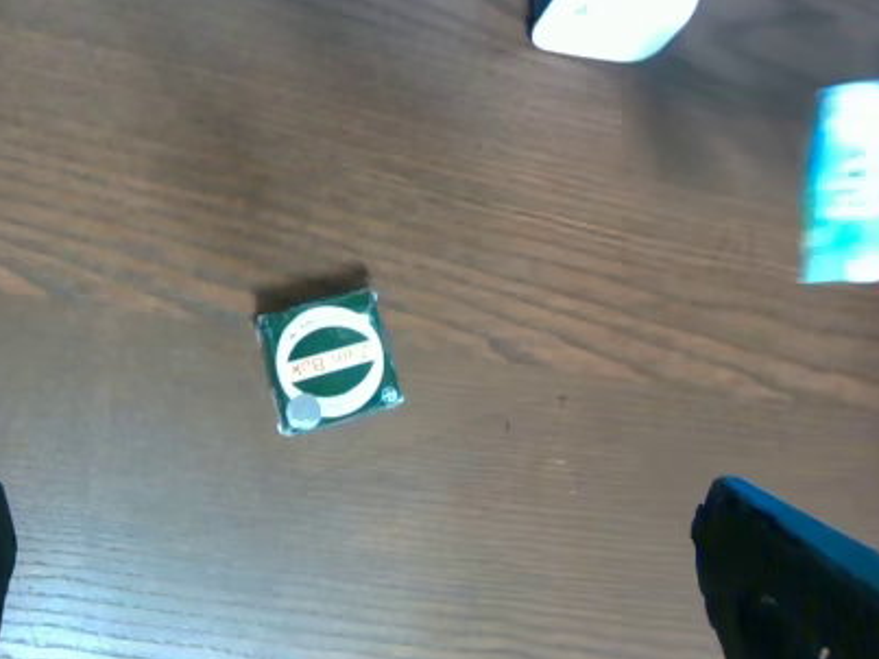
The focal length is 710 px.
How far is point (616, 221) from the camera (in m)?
0.45
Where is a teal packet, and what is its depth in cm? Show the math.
Location: (869, 129)
Endpoints: (846, 281), (876, 81)
Apparent size = sqrt((876 - 846)^2 + (281 - 81)^2) = 202 px
Actual size ≈ 7.9 cm
Depth = focal length * actual size / apparent size = 710 * 7.9 / 202 = 27.8 cm
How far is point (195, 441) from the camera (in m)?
0.36
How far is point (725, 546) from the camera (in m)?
0.08
